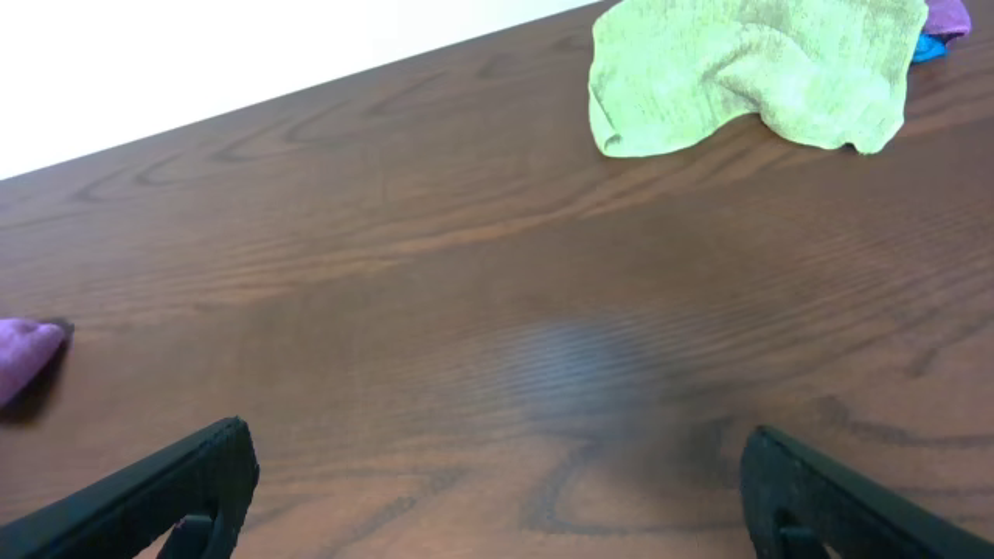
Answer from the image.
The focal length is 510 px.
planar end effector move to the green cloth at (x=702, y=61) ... right by 171 millimeters / up by 62 millimeters
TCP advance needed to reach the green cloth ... 379 millimeters
